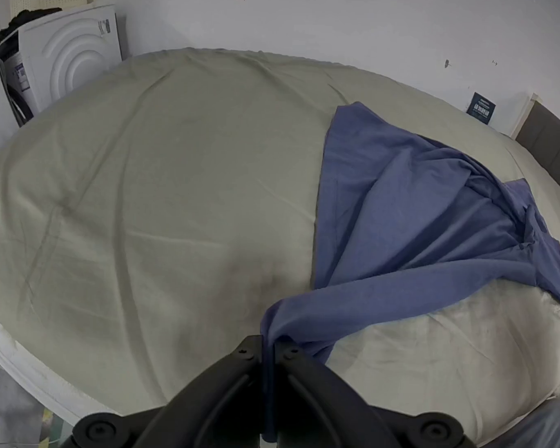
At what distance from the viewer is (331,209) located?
0.754 ft

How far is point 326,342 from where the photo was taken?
0.135 meters

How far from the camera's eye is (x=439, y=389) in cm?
12.9

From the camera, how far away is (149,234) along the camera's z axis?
18.7 centimetres

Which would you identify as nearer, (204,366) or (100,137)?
(204,366)

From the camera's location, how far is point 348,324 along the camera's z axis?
0.447ft

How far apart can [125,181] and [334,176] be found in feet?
0.802

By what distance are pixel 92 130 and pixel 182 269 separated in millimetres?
351

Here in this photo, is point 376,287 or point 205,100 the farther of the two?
point 205,100

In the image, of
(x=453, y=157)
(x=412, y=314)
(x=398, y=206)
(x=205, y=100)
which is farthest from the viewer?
(x=205, y=100)

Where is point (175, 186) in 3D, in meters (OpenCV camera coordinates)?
(-0.110, -0.041, 0.228)

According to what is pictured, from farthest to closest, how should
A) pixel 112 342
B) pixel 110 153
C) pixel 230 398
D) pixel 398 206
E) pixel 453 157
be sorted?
pixel 453 157
pixel 110 153
pixel 398 206
pixel 112 342
pixel 230 398

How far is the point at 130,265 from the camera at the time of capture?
0.539ft

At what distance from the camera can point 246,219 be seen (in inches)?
8.29

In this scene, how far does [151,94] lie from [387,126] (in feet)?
1.517

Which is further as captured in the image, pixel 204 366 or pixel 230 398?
pixel 204 366

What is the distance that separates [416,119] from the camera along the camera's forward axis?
46.8 centimetres

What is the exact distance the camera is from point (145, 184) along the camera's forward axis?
22.7 cm

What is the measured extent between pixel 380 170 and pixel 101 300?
1.077 feet

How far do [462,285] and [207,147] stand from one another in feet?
1.056

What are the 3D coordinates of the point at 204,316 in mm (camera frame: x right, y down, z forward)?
(-53, 65, 149)

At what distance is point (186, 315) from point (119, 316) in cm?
5.4

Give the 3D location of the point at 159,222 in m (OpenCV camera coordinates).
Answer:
(-0.111, -0.003, 0.196)
